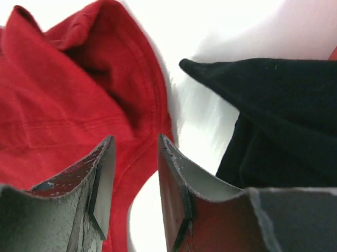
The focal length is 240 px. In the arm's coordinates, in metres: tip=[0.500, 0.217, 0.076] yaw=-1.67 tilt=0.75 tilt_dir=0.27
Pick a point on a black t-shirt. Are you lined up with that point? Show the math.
Black t-shirt: pixel (277, 118)
Going straight down, the gripper lands at: (155, 123)
Gap right in the picture ≈ 0.079 m
Gap up in the picture ≈ 0.019 m
Picture right, in the arm's axes = (cos(yaw), sin(yaw)) = (cos(-1.67), sin(-1.67)) = (-0.099, -0.995)
Picture up, in the arm's axes = (-sin(yaw), cos(yaw)) = (0.995, -0.099)
Move = gap right × picture right + gap up × picture up = 0.079 × (-0.099, -0.995) + 0.019 × (0.995, -0.099) = (0.011, -0.080) m
New position = tip + move = (0.500, 0.217) + (0.011, -0.080) = (0.511, 0.137) m
Length of the move = √(0.011² + (-0.080)²) = 0.081 m
Lined up (within 0.02 m)? 0.081 ≥ 0.02, so no
